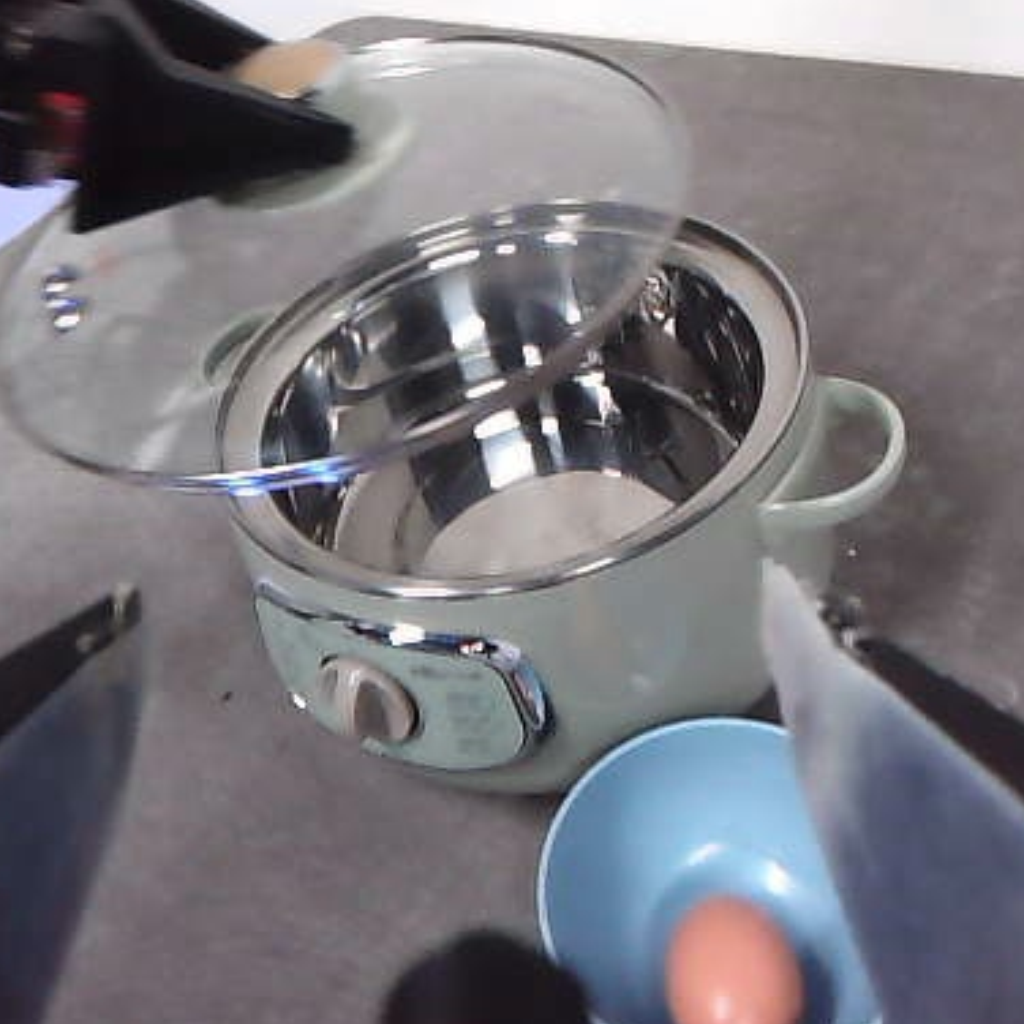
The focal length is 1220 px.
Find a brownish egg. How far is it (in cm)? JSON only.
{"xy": [739, 968], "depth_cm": 38.3}
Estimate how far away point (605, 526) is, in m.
0.55
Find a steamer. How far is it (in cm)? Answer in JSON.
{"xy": [652, 600], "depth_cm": 40.4}
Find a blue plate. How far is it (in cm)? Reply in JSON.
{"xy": [625, 891], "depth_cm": 42.7}
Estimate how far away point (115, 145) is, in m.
0.37
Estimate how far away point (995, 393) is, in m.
0.59
